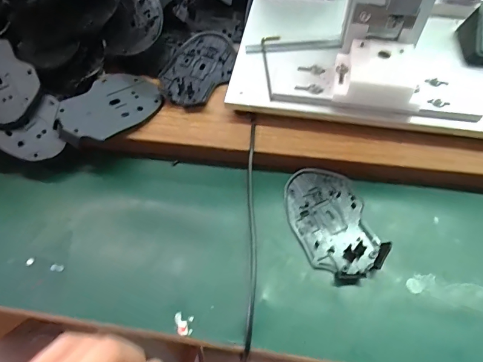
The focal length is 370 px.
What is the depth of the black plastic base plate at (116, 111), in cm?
39.3
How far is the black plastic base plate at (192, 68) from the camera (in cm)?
43.6
